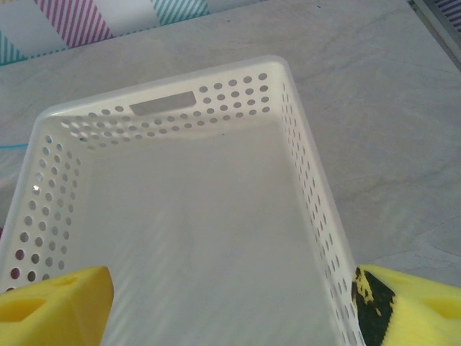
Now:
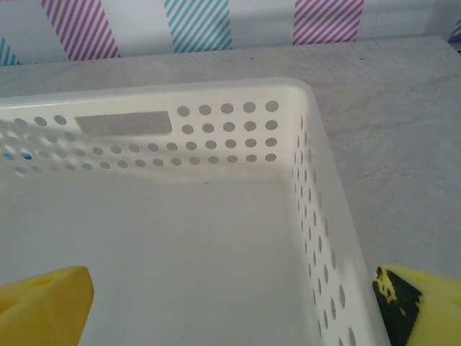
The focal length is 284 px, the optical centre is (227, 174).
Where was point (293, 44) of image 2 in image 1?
[260, 1]
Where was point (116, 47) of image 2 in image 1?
[107, 28]
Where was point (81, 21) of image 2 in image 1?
[73, 10]
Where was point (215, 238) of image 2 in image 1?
[237, 166]
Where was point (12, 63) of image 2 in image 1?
[18, 59]
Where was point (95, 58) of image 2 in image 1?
[91, 41]
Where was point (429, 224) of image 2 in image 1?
[367, 132]
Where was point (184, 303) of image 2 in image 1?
[229, 205]
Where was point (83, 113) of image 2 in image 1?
[135, 101]
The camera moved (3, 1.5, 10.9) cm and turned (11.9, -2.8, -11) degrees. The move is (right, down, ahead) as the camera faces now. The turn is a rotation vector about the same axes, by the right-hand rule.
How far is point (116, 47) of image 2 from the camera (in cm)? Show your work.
Match in image 1: (107, 28)
Lens distortion: small
With the camera's turn undone = (107, 28) rotated by (-11.9, 2.8, 11) degrees = (154, 81)
Parallax in x = 154 - 116 = 38 px
Pixels from centre = 154 - 227 = -73 px
Depth = (focal length * move right - pixels from centre * move ahead) / parallax = (284 * 3 - (-73) * 10.9) / 38 = (852 - (-795.7)) / 38 = 1647.7 / 38 = 43.4 cm
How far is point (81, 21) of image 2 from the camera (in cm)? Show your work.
Match in image 1: (73, 10)
Lens distortion: small
With the camera's turn undone = (73, 10) rotated by (-11.9, 2.8, 11) degrees = (129, 62)
Parallax in x = 129 - 81 = 48 px
Pixels from centre = 129 - 227 = -98 px
Depth = (focal length * move right - pixels from centre * move ahead) / parallax = (284 * 3 - (-98) * 10.9) / 48 = (852 - (-1068.2)) / 48 = 1920.2 / 48 = 40.0 cm
